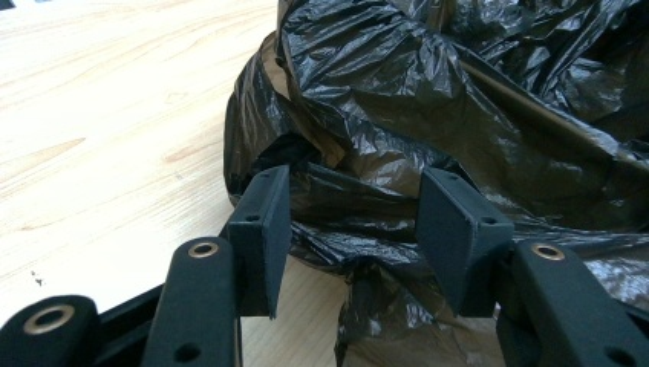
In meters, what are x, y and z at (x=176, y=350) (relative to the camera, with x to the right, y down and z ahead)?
(-0.021, 0.024, 0.048)

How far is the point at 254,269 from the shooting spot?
76mm

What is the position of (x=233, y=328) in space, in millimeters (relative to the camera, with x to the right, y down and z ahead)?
(-15, 23, 53)

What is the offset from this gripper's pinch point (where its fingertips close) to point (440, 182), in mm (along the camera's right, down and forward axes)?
(22, -8, -21)

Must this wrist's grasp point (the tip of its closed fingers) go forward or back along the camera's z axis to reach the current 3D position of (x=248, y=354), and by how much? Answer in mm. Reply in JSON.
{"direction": "forward", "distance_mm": 62}

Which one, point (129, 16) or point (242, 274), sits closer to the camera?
point (242, 274)

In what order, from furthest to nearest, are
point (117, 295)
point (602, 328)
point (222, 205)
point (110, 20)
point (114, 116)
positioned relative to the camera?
point (110, 20) → point (114, 116) → point (222, 205) → point (117, 295) → point (602, 328)

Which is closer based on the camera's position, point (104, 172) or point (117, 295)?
point (117, 295)

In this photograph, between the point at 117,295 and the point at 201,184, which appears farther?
the point at 201,184

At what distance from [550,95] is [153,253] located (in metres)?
0.242

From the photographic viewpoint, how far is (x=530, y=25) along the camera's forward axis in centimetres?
17.3

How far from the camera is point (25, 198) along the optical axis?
20.8cm

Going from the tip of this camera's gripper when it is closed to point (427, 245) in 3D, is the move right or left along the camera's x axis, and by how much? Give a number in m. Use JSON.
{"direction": "right", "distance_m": 0.020}

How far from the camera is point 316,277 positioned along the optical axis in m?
0.205

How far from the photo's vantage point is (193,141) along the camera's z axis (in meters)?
0.254

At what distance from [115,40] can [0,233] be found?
203 mm

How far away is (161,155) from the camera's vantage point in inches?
9.52

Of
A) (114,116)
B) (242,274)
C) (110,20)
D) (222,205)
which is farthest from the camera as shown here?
(110,20)

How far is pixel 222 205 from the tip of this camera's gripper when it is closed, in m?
0.136

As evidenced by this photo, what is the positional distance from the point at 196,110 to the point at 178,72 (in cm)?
5.3

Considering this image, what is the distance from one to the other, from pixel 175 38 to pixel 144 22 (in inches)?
1.67

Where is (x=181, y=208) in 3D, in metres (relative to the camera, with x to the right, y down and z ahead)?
(-0.095, 0.016, 0.219)

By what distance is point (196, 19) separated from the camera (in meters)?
0.351

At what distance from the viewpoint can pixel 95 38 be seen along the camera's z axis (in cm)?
30.8

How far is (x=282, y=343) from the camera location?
0.594 feet

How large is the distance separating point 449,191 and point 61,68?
0.335 metres

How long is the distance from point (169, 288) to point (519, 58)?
0.195m
